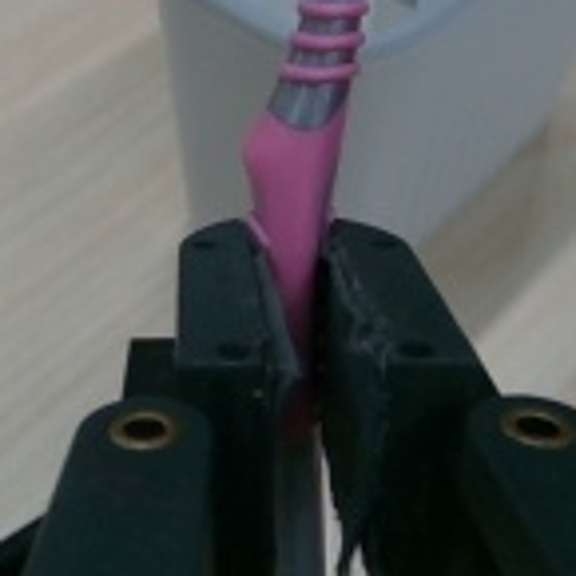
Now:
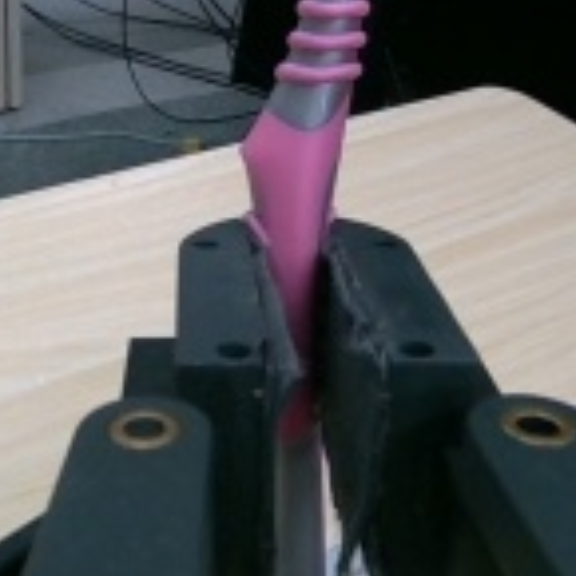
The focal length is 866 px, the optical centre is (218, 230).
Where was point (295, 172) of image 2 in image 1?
moved
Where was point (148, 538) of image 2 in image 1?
on the gripper
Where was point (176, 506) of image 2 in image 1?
on the gripper
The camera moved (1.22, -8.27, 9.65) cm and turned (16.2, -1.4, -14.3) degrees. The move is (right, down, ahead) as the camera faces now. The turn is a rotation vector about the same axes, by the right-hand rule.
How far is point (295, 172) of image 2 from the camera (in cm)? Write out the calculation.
Match in image 1: it moved, so can't triangulate
Depth: about 9.7 cm
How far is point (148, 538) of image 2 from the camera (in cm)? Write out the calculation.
Match in image 1: it moves with the camera, so can't triangulate
Depth: about 5.8 cm
